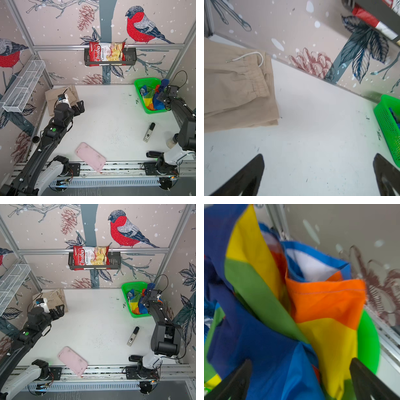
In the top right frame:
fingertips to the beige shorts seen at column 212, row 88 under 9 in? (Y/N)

N

